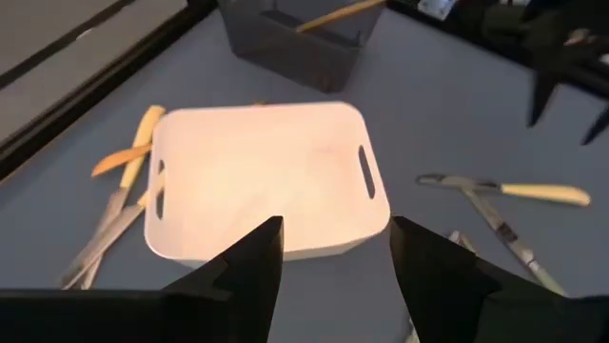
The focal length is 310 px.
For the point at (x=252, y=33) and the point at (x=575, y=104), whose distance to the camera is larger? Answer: point at (x=575, y=104)
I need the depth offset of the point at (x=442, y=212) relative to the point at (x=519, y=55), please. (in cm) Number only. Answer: -14.0
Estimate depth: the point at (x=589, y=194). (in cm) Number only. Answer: 39.9
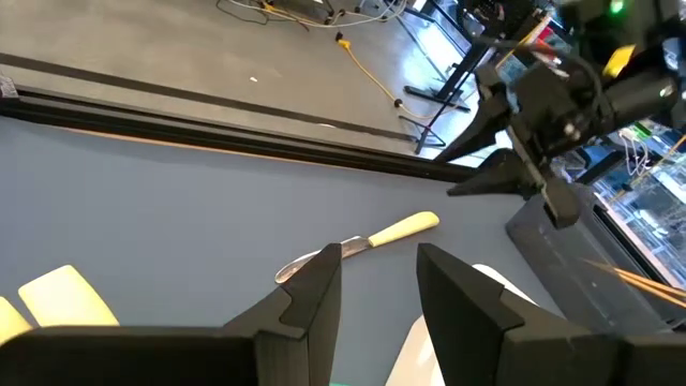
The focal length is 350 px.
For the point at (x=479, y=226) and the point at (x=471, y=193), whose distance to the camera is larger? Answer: point at (x=479, y=226)
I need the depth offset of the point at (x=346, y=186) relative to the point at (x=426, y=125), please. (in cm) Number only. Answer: -223.6
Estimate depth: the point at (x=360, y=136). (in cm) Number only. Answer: 212.1
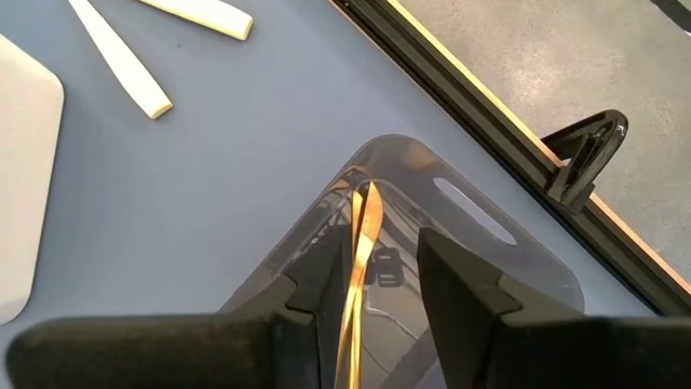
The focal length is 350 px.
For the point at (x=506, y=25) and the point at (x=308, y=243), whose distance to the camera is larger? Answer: point at (x=506, y=25)
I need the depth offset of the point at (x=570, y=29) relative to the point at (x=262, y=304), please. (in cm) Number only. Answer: 112.5
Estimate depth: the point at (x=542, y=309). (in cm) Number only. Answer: 6.1
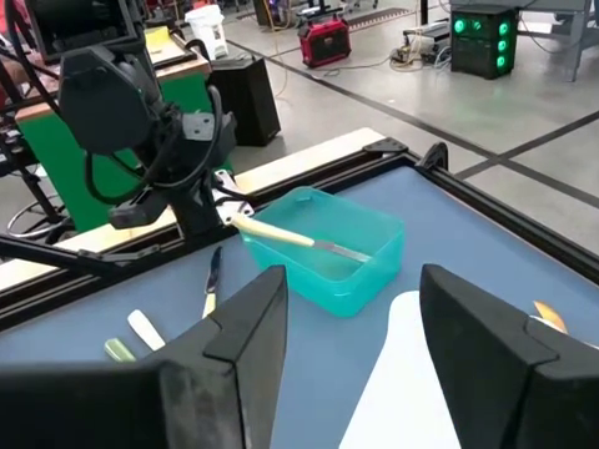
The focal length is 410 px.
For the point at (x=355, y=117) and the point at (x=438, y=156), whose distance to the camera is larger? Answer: point at (x=355, y=117)
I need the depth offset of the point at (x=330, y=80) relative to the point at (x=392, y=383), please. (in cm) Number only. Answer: 366.7
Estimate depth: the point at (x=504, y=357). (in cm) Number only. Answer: 6.5
